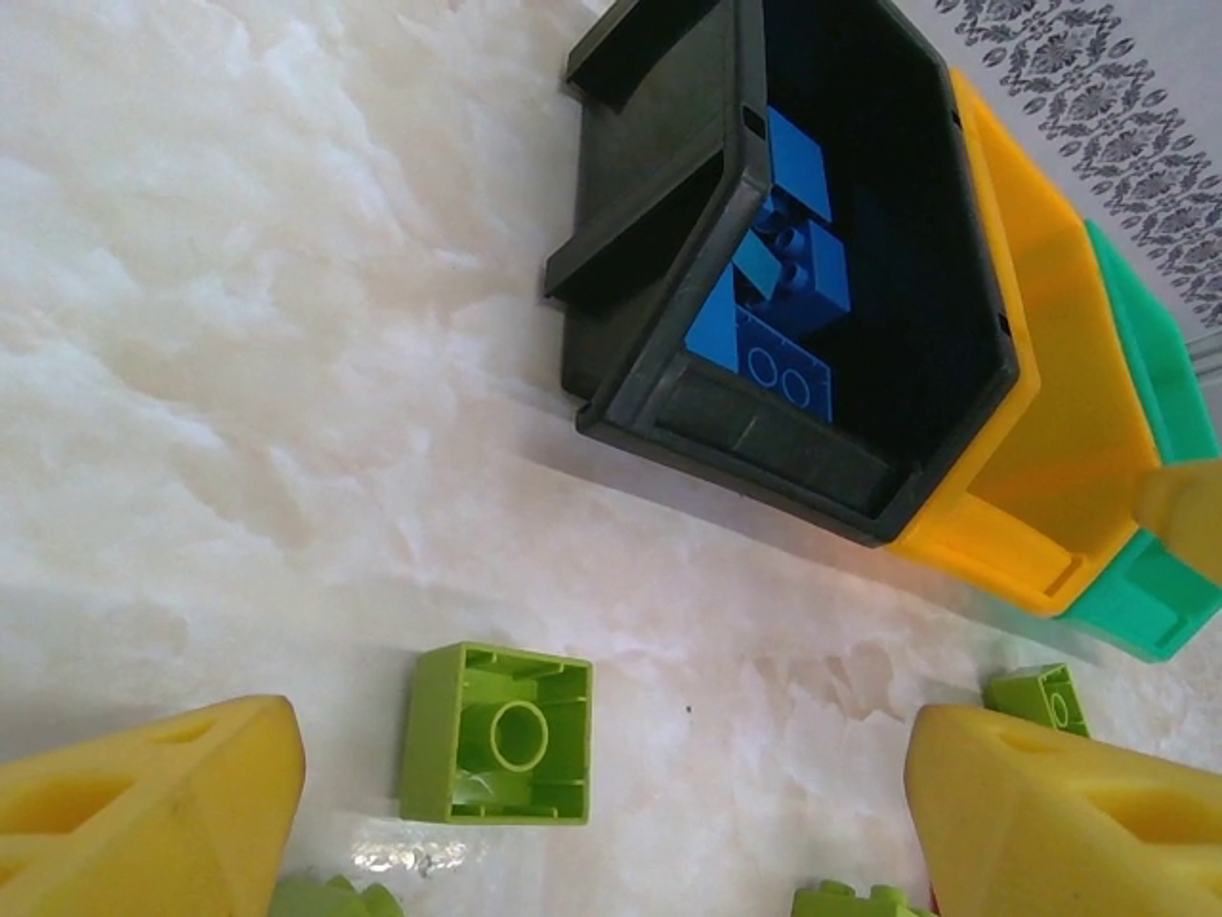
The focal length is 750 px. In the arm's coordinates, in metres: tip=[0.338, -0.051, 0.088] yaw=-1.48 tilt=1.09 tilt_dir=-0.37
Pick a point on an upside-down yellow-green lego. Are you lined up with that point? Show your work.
Upside-down yellow-green lego: at (497, 732)
Where the gripper would land if lowered vertically: (356, 771)
Gap right in the picture ≈ 0.023 m
Gap up in the picture ≈ 0.007 m
Picture right, in the arm's axes = (cos(yaw), sin(yaw)) = (cos(-1.48), sin(-1.48)) = (0.091, -0.996)
Picture up, in the arm's axes = (-sin(yaw), cos(yaw)) = (0.996, 0.091)
Move = gap right * picture right + gap up * picture up = 0.023 * (0.091, -0.996) + 0.007 * (0.996, 0.091) = (0.009, -0.022) m
New position = tip + move = (0.338, -0.051) + (0.009, -0.022) = (0.347, -0.073) m
Distance to move = sqrt(0.009^2 + (-0.022)^2) = 0.024 m
Lined up (within 0.02 m)? 0.024 >= 0.02, so no
